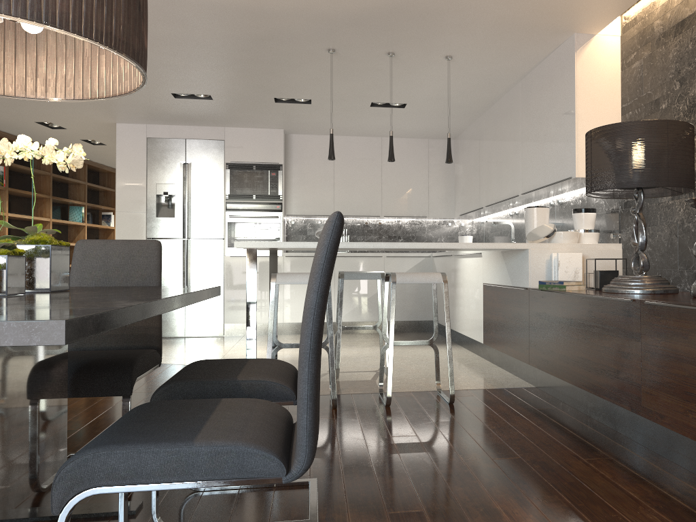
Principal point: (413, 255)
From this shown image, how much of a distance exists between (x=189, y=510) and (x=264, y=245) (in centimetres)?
206

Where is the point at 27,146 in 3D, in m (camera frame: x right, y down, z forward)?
(-1.11, -0.31, 1.72)

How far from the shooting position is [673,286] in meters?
3.34

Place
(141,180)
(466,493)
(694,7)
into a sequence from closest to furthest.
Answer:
(466,493)
(694,7)
(141,180)

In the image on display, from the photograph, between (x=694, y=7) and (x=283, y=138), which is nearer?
(x=694, y=7)

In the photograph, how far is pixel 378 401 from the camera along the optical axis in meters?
3.72

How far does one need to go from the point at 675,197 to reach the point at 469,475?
2.24 m

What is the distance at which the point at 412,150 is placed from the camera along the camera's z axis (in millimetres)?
7780

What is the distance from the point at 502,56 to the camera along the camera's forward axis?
4.73 m

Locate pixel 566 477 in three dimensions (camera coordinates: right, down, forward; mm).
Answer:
(607, 885, 2380)

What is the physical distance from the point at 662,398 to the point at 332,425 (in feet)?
5.37

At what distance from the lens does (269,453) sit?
123 centimetres

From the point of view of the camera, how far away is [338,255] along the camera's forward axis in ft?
24.1

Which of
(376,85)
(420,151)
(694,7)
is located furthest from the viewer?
(420,151)

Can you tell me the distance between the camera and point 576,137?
4.24 metres

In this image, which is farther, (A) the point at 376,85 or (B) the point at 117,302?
(A) the point at 376,85

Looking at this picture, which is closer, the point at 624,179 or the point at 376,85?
the point at 624,179

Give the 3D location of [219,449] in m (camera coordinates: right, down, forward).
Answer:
(-0.39, 0.39, 1.21)

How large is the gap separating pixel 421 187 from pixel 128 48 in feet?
20.4

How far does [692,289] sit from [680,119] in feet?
4.09

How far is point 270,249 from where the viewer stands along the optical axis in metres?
4.33

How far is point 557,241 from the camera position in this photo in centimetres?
431

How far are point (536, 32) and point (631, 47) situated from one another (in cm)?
66
